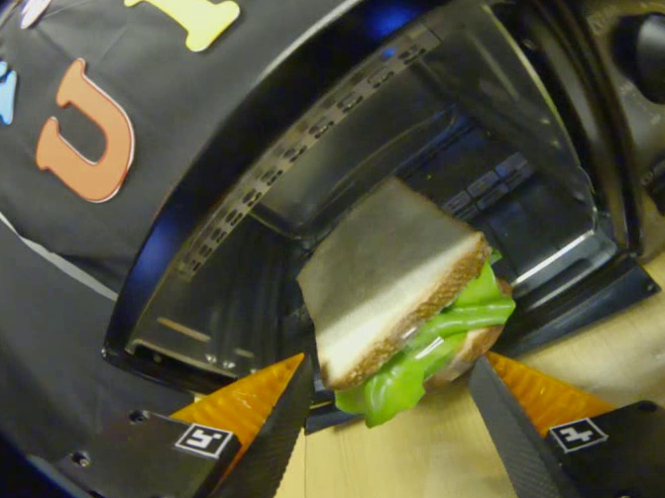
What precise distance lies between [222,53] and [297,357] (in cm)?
50.4

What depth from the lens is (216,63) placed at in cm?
40.8

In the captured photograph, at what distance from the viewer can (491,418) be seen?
0.10 metres

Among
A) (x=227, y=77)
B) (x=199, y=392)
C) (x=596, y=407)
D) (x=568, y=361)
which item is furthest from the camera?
(x=227, y=77)

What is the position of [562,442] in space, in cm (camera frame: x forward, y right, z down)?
(5.3, 5.7, 6.1)

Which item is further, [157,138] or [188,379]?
[157,138]

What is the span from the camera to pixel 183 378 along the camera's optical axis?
0.19 meters

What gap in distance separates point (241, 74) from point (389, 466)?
58.2 centimetres

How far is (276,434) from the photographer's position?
0.303 feet

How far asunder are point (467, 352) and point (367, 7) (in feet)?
0.52

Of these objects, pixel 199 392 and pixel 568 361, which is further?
pixel 199 392

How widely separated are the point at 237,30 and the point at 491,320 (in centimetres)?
53.9

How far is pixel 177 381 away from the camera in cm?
18.4

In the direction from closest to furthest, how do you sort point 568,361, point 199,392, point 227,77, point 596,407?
1. point 596,407
2. point 568,361
3. point 199,392
4. point 227,77

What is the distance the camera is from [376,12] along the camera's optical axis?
0.212 ft

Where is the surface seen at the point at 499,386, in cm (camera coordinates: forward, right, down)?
(10.0, 6.2, 6.2)

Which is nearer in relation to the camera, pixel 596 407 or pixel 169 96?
pixel 596 407

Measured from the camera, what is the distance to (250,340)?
24.4 cm

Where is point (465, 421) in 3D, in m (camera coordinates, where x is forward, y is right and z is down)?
(0.166, 0.080, 0.130)

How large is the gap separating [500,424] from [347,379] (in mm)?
75

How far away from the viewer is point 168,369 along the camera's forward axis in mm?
185

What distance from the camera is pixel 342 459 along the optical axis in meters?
0.22

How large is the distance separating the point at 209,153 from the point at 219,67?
45.4 cm
